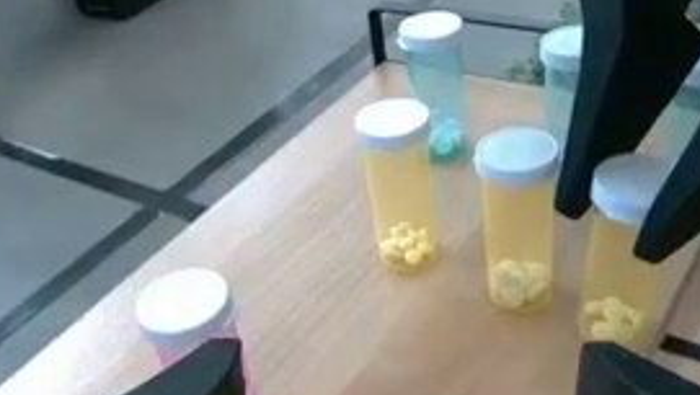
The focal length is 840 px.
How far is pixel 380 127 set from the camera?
0.957ft

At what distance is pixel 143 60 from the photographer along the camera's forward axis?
2.955m

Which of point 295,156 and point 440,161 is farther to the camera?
point 295,156

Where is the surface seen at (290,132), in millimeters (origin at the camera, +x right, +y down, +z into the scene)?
(-171, -183, 2412)

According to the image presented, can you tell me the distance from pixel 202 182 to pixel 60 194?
40.2 centimetres

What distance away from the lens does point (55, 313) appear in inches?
74.50

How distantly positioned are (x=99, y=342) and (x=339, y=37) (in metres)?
2.648

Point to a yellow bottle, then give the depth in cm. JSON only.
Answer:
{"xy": [621, 269], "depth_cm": 26.6}

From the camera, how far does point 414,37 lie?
35.1 centimetres

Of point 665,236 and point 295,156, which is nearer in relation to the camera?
point 665,236

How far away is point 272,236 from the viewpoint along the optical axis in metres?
0.352

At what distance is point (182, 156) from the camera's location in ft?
7.815

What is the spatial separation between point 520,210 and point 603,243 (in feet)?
0.096

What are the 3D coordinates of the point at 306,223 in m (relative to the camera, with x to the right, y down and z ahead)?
(-0.019, 0.011, 0.355)

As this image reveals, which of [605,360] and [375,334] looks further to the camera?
[375,334]

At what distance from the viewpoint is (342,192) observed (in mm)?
369

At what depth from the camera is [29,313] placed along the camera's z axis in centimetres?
190.4

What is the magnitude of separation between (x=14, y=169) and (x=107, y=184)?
0.349 metres
